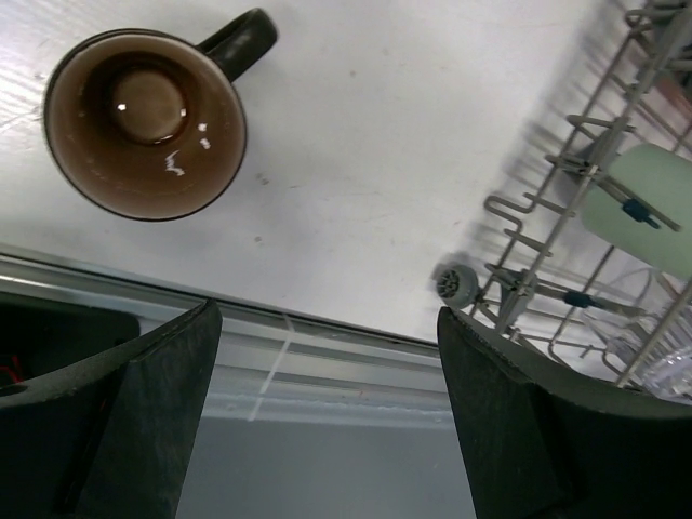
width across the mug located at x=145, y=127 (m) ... 0.07
